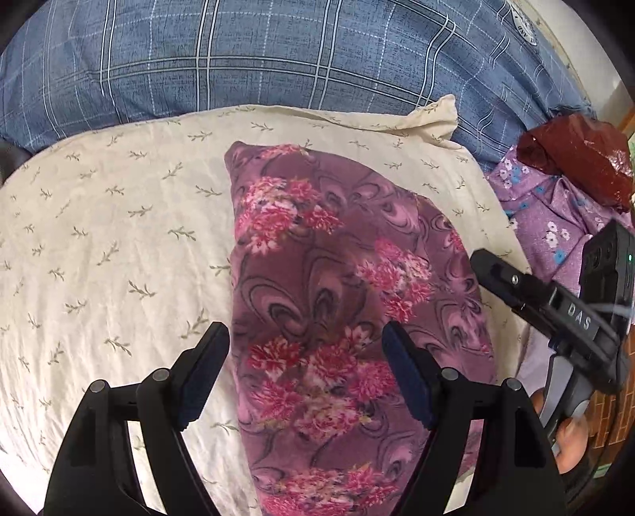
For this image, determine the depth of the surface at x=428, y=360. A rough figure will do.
7 cm
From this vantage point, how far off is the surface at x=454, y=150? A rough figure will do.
31 cm
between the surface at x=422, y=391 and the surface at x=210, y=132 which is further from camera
The surface at x=210, y=132
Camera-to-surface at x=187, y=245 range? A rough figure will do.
17 cm
